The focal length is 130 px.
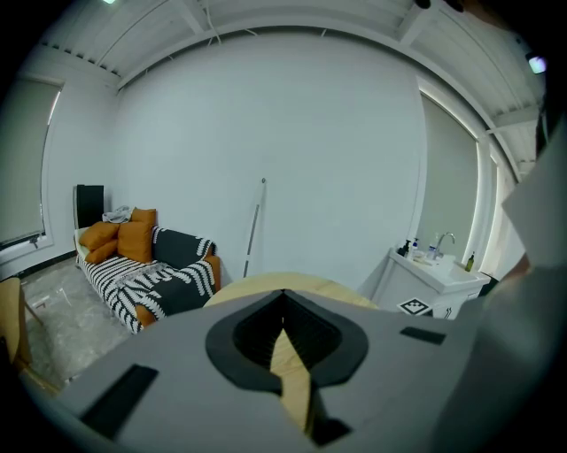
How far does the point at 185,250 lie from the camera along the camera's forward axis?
894 mm

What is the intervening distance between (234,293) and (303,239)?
0.58m

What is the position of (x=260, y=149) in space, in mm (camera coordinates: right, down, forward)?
(-157, -502, 807)

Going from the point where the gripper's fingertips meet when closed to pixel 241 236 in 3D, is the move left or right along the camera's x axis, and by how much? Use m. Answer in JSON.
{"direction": "left", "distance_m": 0.313}

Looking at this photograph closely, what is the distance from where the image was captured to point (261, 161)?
822mm

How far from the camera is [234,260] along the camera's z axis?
0.98 m

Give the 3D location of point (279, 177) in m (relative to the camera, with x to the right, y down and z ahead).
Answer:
(-0.028, -0.312, 0.830)

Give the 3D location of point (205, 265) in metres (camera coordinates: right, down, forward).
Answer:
(-0.511, 0.265, 0.786)

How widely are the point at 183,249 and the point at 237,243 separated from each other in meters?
0.45

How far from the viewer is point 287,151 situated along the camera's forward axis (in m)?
0.80

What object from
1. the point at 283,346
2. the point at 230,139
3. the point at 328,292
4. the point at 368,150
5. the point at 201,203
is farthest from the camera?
the point at 201,203

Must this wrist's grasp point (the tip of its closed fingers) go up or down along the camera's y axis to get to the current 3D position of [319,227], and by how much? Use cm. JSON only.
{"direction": "up", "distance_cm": 3.9}

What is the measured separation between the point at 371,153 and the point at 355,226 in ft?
1.67

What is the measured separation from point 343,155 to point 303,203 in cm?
41.5

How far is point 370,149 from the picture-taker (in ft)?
2.40

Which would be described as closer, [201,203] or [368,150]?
[368,150]

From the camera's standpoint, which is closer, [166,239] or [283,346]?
[283,346]

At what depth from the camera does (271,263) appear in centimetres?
94.5

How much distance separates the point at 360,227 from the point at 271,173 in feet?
2.27

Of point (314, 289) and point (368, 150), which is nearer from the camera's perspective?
point (314, 289)

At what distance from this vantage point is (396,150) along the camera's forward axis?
706mm

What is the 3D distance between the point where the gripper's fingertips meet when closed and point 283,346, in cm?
26.5

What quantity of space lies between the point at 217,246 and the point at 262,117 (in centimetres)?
100.0

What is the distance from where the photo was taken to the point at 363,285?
2.990 ft

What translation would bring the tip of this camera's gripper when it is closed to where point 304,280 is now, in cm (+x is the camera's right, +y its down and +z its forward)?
(8.0, 18.5, 43.7)

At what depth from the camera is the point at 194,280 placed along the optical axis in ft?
2.11

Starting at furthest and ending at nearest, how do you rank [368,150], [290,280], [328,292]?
[368,150], [290,280], [328,292]
